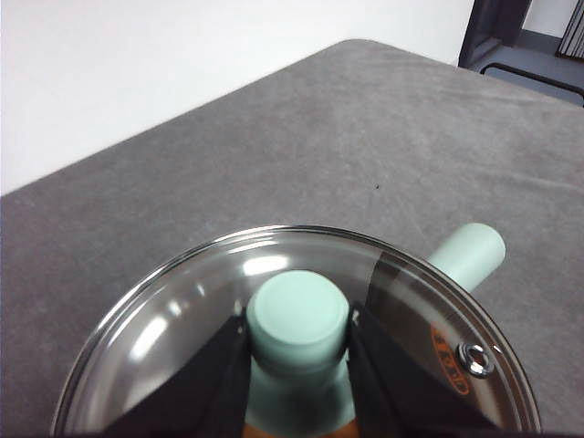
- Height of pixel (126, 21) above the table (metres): 0.13
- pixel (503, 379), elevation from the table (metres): 0.15
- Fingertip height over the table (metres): 0.19
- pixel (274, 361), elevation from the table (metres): 0.19
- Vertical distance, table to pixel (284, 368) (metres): 0.19
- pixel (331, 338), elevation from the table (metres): 0.20
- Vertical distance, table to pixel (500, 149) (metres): 0.00
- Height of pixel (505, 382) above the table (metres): 0.15
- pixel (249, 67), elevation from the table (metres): 0.02
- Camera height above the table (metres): 0.30
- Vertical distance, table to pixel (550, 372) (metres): 0.00
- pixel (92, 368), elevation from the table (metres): 0.15
